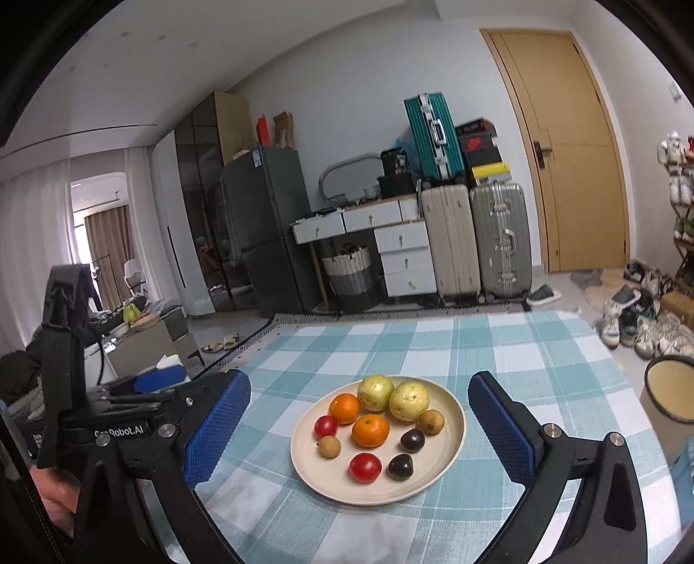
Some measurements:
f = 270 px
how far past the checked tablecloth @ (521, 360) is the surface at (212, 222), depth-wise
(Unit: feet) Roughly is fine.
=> 7 feet
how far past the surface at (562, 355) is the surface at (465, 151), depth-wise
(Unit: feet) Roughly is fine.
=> 4 feet
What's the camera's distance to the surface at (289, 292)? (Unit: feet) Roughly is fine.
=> 8 feet
